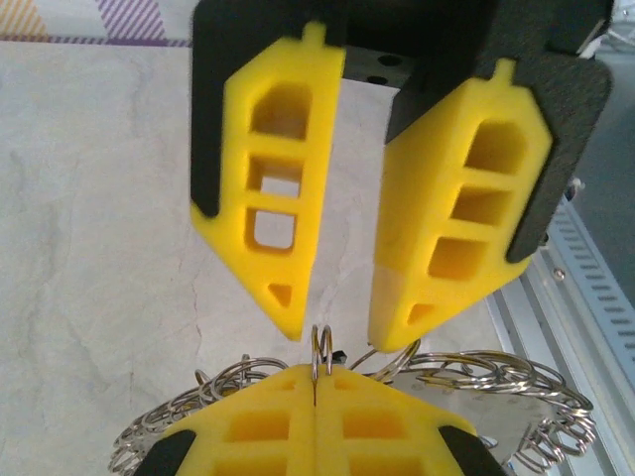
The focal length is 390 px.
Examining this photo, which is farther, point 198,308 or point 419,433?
point 198,308

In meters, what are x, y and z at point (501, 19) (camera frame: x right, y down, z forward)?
(0.031, -0.036, 0.063)

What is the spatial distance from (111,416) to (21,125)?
0.362 m

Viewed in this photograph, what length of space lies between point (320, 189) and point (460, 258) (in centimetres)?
3.5

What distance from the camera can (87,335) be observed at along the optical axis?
0.958ft

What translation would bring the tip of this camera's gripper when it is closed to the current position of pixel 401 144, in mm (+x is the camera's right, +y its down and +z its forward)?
(23, -60, 11)

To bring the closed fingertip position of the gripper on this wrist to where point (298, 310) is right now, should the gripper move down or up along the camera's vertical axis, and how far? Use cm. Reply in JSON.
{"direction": "up", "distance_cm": 2.0}

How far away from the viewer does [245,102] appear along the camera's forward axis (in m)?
0.066

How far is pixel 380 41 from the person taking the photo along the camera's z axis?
0.100 meters

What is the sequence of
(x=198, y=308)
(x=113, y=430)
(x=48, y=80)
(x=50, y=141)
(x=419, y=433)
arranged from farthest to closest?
(x=48, y=80), (x=50, y=141), (x=198, y=308), (x=113, y=430), (x=419, y=433)

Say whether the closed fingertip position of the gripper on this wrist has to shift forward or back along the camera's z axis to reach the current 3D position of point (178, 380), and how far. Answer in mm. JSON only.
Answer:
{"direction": "forward", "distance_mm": 183}

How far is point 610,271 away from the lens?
0.356 m

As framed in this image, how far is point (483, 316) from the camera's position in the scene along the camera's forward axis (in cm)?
32.1

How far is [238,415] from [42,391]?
0.891ft

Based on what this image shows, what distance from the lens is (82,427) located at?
0.253 meters

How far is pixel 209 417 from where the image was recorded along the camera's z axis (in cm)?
6.7

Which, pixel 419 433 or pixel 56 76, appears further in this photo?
pixel 56 76

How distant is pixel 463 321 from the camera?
0.317 metres

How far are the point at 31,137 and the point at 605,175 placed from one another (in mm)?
643

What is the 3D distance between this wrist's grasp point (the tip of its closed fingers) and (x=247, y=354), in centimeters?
20.3

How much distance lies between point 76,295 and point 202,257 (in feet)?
0.338

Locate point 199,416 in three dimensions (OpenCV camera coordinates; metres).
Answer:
(-0.020, 0.031, 0.068)

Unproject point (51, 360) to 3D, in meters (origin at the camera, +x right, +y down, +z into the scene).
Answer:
(-0.189, 0.088, 0.279)

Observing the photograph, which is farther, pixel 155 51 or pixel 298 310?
pixel 155 51

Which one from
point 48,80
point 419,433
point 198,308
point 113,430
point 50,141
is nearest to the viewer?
point 419,433

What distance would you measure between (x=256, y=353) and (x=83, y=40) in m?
0.587

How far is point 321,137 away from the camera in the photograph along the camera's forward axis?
0.068 metres
